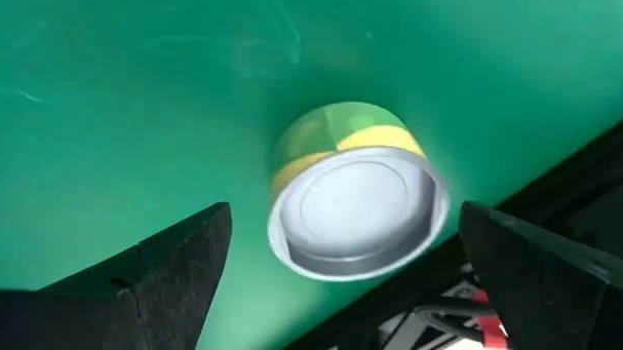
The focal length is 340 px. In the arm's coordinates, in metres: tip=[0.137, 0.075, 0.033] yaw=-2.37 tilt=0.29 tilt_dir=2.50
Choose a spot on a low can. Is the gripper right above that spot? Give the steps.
Low can: at (354, 206)
Going straight down, the gripper lands at: (350, 195)
Offset right in the picture ≈ 0.001 m
Offset up in the picture ≈ -0.006 m
Picture right, in the arm's axes = (cos(yaw), sin(yaw)) = (cos(-2.37), sin(-2.37)) = (-0.717, -0.697)
Picture up, in the arm's axes = (-sin(yaw), cos(yaw)) = (0.697, -0.717)
Move = offset right · picture right + offset up · picture up = 0.001 · (-0.717, -0.697) + (-0.006) · (0.697, -0.717) = (-0.005, 0.004) m
Target = tip + move = (0.137, 0.075) + (-0.005, 0.004) = (0.132, 0.079) m
Distance to move = √((-0.005)² + 0.004²) = 0.006 m
Lined up (within 0.02 m)? 0.006 < 0.02, so yes
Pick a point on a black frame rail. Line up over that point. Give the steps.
Black frame rail: at (571, 176)
Going straight down, the gripper lands at: (350, 195)
Offset right in the picture ≈ 0.109 m
Offset up in the picture ≈ -0.020 m, ignoring height (the point only appears above the landing spot because of the viewpoint)
Picture right, in the arm's axes = (cos(yaw), sin(yaw)) = (cos(-2.37), sin(-2.37)) = (-0.717, -0.697)
Picture up, in the arm's axes = (-sin(yaw), cos(yaw)) = (0.697, -0.717)
Move = offset right · picture right + offset up · picture up = 0.109 · (-0.717, -0.697) + (-0.020) · (0.697, -0.717) = (-0.092, -0.062) m
Target = tip + move = (0.137, 0.075) + (-0.092, -0.062) = (0.045, 0.013) m
Distance to move = √((-0.092)² + (-0.062)²) = 0.111 m
Already lined up (within 0.02 m)? 0.111 ≥ 0.02, so no
